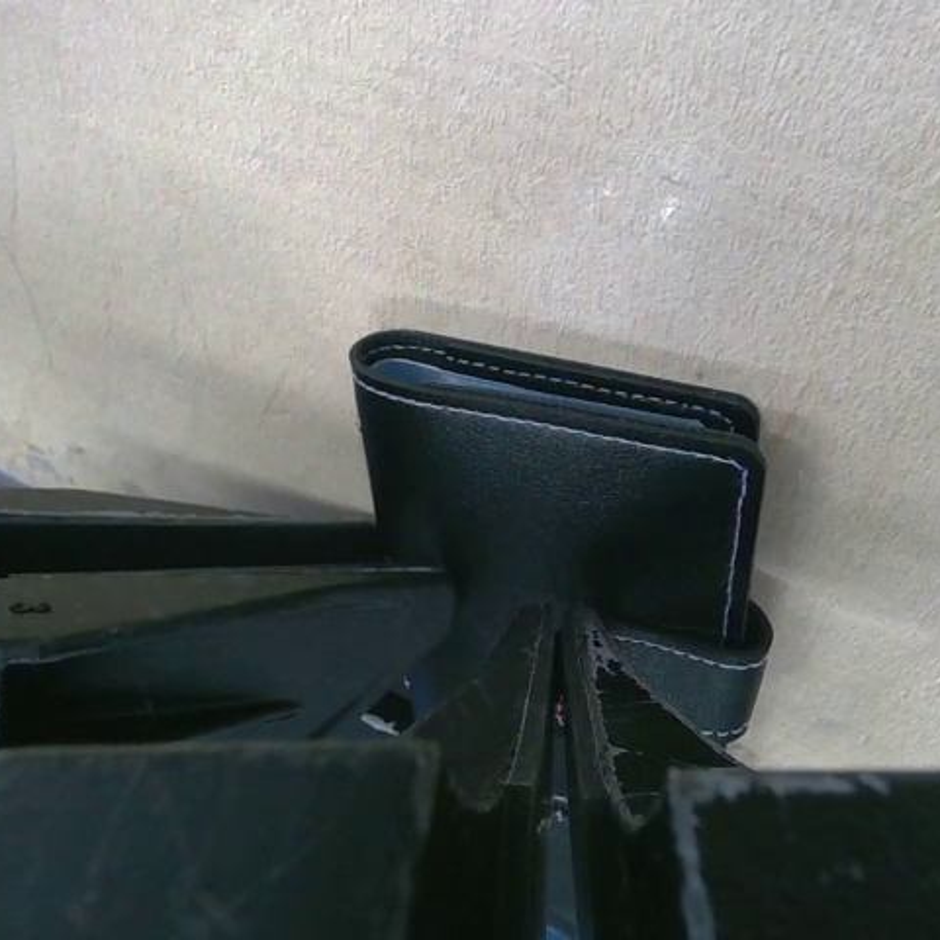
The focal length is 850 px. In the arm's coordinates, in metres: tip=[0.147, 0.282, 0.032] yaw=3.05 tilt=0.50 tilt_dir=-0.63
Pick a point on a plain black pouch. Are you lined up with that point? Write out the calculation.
Plain black pouch: at (564, 470)
Spot straight below the gripper: (619, 548)
Offset right in the picture ≈ -0.004 m
Offset up in the picture ≈ 0.026 m
Picture right, in the arm's axes = (cos(yaw), sin(yaw)) = (cos(3.05), sin(3.05)) = (-0.996, 0.091)
Picture up, in the arm's axes = (-sin(yaw), cos(yaw)) = (-0.091, -0.996)
Move = offset right × picture right + offset up × picture up = -0.004 × (-0.996, 0.091) + 0.026 × (-0.091, -0.996) = (0.002, -0.026) m
New position = tip + move = (0.147, 0.282) + (0.002, -0.026) = (0.149, 0.256) m
Distance to move = √(0.002² + (-0.026)²) = 0.026 m
Lined up (within 0.02 m)? 0.026 ≥ 0.02, so no
